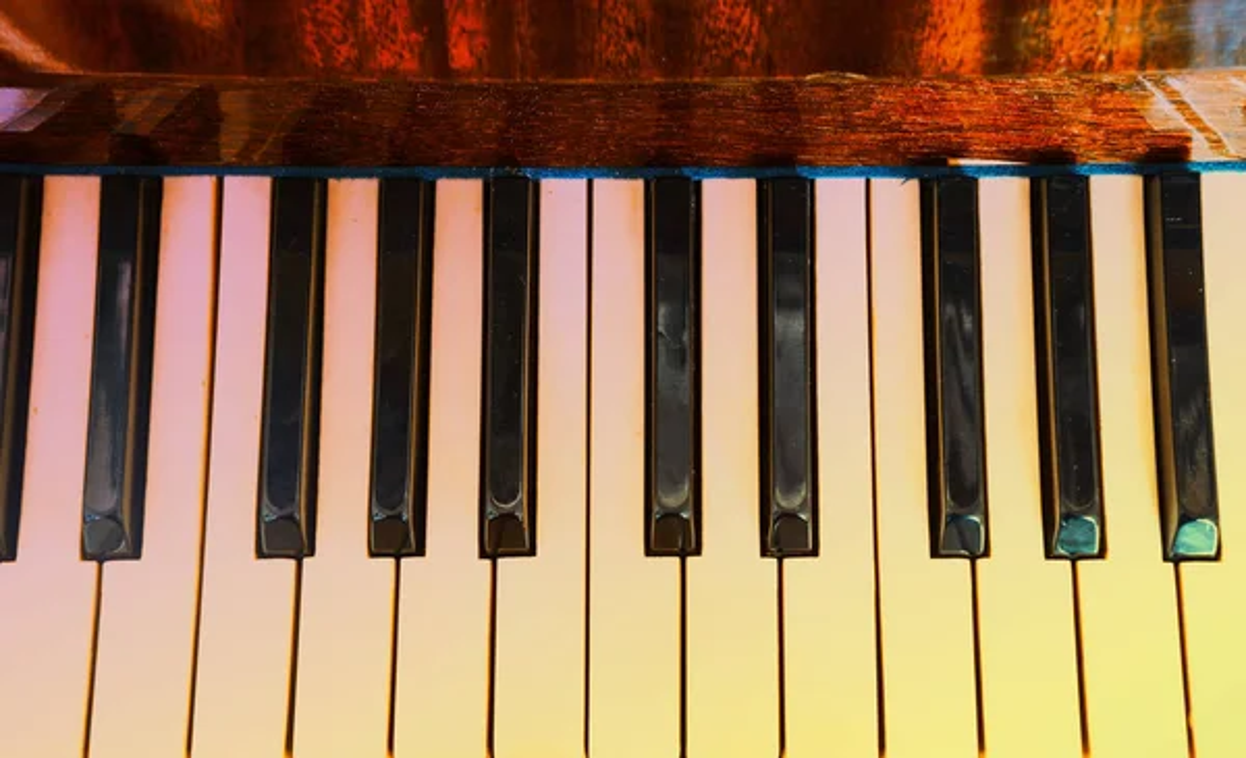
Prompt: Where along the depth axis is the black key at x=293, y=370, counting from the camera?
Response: Approximately 38.3cm

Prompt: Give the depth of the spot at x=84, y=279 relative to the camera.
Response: Approximately 38.8cm

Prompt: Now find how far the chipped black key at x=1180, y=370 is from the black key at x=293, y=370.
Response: Approximately 21.4cm

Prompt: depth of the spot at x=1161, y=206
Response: Approximately 38.7cm

